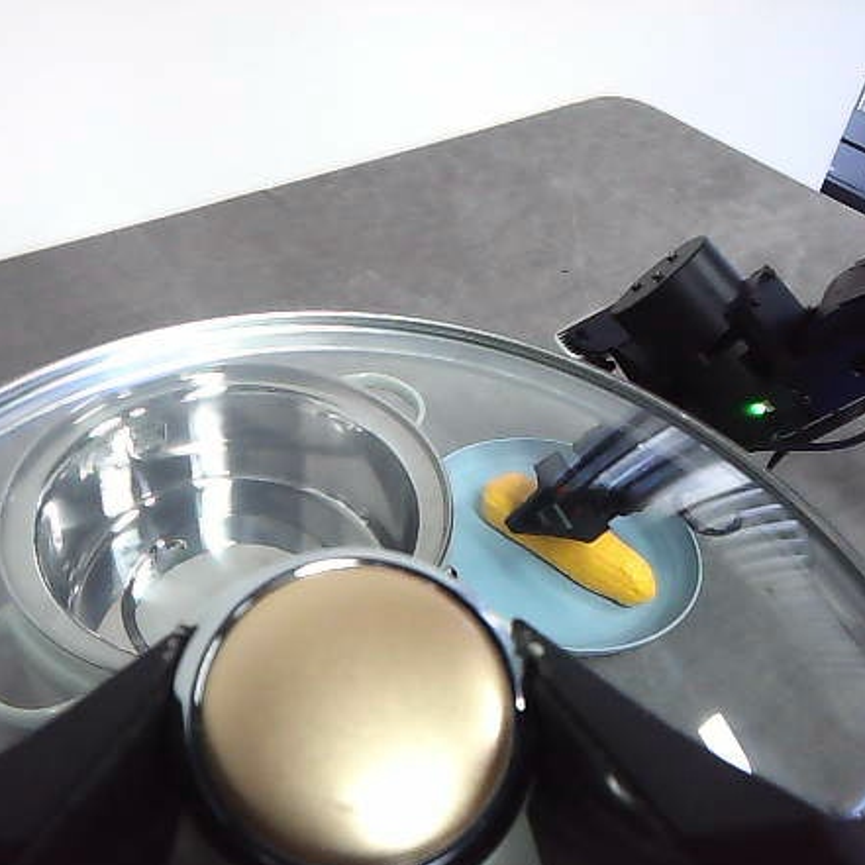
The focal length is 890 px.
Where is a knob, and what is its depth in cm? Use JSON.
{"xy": [354, 714], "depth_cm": 9.8}
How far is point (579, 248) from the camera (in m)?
0.906
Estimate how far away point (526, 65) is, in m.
1.083
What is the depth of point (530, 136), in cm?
109.1
